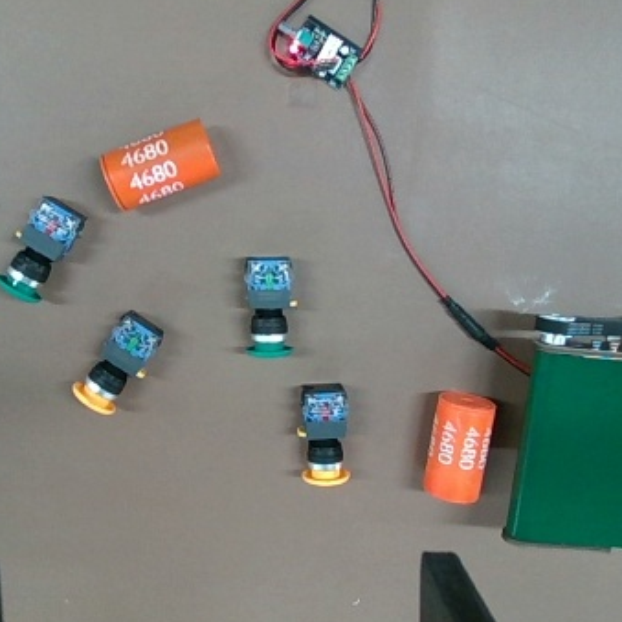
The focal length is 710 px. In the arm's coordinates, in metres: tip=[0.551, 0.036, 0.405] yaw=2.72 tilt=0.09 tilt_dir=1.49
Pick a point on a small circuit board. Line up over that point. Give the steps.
Small circuit board: pixel (331, 54)
Where the gripper would land: (232, 288)
Gap right in the image ≈ 0.079 m
Gap up in the image ≈ 0.178 m
Image right, in the arm's axes = (cos(yaw), sin(yaw)) = (cos(2.72), sin(2.72)) = (-0.912, 0.409)
Image up, in the arm's axes = (-sin(yaw), cos(yaw)) = (-0.409, -0.912)
Move = gap right × image right + gap up × image up = 0.079 × (-0.912, 0.409) + 0.178 × (-0.409, -0.912) = (-0.145, -0.130) m
New position = tip + move = (0.551, 0.036) + (-0.145, -0.130) = (0.406, -0.094) m
Length of the move = √((-0.145)² + (-0.130)²) = 0.195 m
Lined up before moving (within 0.02 m)? 0.195 ≥ 0.02, so no
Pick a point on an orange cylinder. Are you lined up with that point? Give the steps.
Orange cylinder: pixel (171, 160)
Where the gripper would land: (232, 288)
Gap right in the image ≈ -0.041 m
Gap up in the image ≈ 0.101 m
Image right, in the arm's axes = (cos(yaw), sin(yaw)) = (cos(2.72), sin(2.72)) = (-0.912, 0.409)
Image up, in the arm's axes = (-sin(yaw), cos(yaw)) = (-0.409, -0.912)
Move = gap right × image right + gap up × image up = -0.041 × (-0.912, 0.409) + 0.101 × (-0.409, -0.912) = (-0.004, -0.109) m
New position = tip + move = (0.551, 0.036) + (-0.004, -0.109) = (0.547, -0.073) m
Length of the move = √((-0.004)² + (-0.109)²) = 0.109 m
Lined up (within 0.02 m)? 0.109 ≥ 0.02, so no
